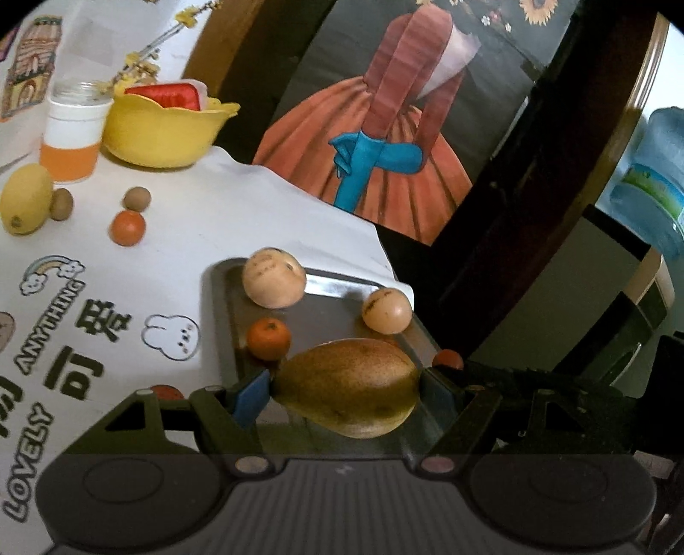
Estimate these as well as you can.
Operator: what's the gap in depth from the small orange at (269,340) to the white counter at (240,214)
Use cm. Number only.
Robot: 16.1
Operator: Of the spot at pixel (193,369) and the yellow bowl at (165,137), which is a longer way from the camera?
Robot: yellow bowl at (165,137)
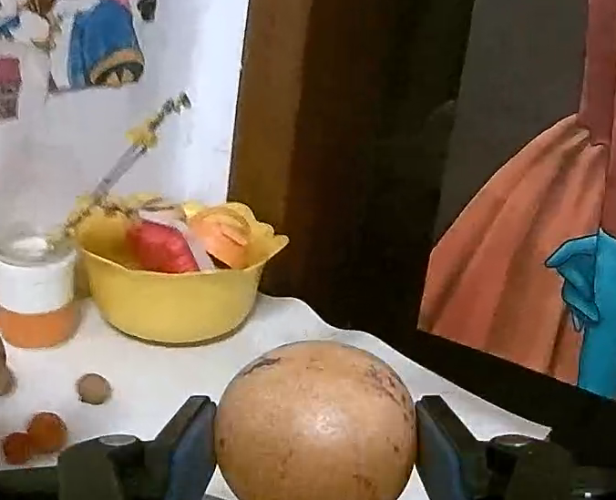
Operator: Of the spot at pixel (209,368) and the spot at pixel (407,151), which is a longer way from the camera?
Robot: spot at pixel (407,151)
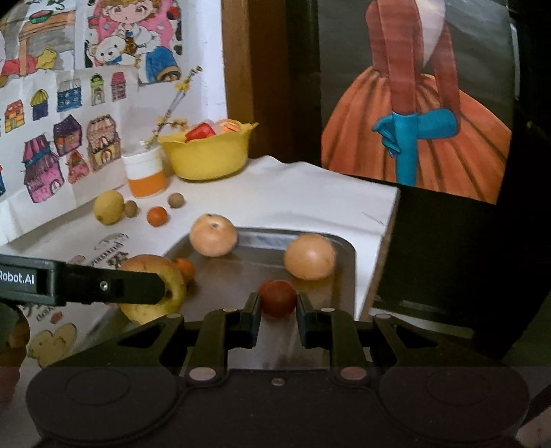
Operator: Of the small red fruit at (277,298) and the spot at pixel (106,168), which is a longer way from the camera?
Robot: spot at pixel (106,168)
